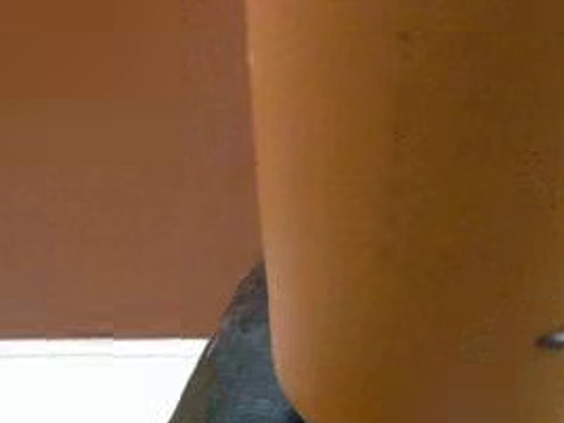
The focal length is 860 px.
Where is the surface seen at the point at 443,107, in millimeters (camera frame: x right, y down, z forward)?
(10, -6, 50)

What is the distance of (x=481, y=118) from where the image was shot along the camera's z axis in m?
0.05

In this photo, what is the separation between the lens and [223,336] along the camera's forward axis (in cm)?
7.6

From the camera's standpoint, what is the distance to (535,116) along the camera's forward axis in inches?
1.92

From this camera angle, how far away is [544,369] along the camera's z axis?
0.180 ft

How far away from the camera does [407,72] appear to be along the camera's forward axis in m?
0.05

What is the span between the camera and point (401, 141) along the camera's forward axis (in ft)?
0.17

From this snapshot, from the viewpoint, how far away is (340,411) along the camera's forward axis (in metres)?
0.06

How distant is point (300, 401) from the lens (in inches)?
2.37

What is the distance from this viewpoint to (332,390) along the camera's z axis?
0.06 metres
